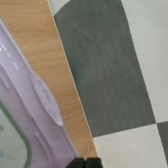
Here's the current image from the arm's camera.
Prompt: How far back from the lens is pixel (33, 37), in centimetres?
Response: Estimated at 26.2 cm.

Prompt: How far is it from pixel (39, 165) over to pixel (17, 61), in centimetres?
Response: Approximately 10.4 cm.

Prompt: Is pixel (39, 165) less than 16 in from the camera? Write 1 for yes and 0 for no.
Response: 1

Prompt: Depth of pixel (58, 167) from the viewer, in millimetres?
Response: Looks like 236 mm.

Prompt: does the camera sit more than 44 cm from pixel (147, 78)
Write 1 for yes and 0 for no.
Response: 0

